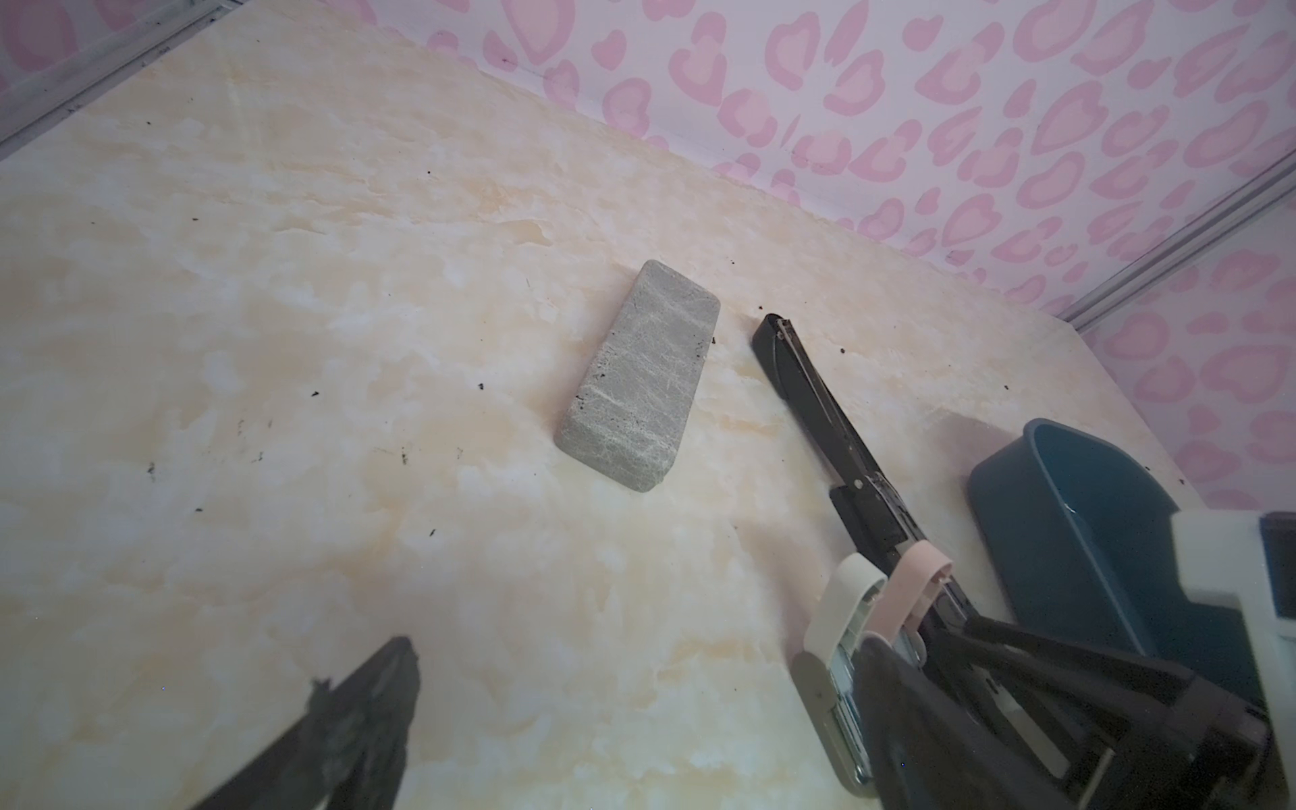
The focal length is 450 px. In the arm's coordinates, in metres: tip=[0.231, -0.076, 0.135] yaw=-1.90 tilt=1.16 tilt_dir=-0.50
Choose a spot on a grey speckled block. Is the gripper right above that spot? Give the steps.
Grey speckled block: pixel (628, 414)
Where the gripper would land: (512, 724)
Error right in the image ≈ 0.037 m
Error up in the image ≈ 0.133 m
Image right, in the arm's axes = (cos(yaw), sin(yaw)) = (cos(-1.90), sin(-1.90)) = (-0.323, -0.946)
Image up, in the arm's axes = (-sin(yaw), cos(yaw)) = (0.946, -0.323)
Move = error right · image right + error up · image up = 0.037 · (-0.323, -0.946) + 0.133 · (0.946, -0.323) = (0.114, -0.078) m
Target = tip + move = (0.231, -0.076) + (0.114, -0.078) = (0.345, -0.154) m
Length of the move = √(0.114² + (-0.078)²) = 0.138 m
Lined up (within 0.02 m)? 0.138 ≥ 0.02, so no
